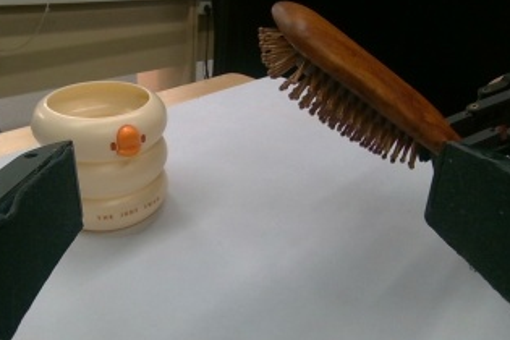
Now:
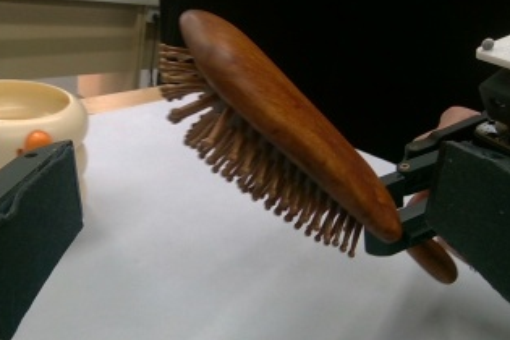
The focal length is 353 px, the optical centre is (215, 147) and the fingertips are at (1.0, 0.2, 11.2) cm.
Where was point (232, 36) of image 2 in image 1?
[306, 15]
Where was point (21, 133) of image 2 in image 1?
[112, 128]
